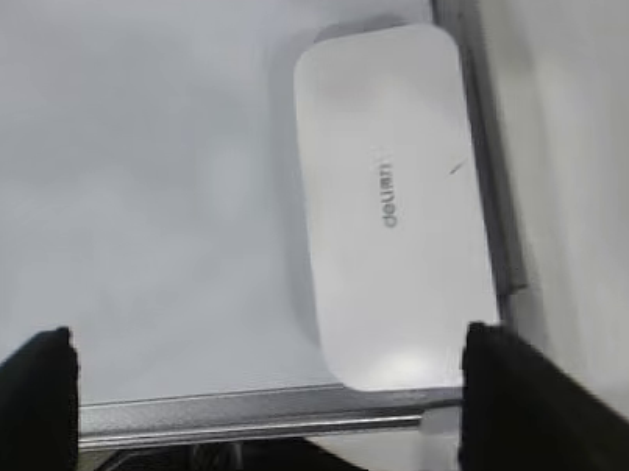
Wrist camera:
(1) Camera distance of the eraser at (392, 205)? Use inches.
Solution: about 10.5 inches
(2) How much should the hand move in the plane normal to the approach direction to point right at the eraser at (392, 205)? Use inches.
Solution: 1.8 inches right / 1.3 inches down
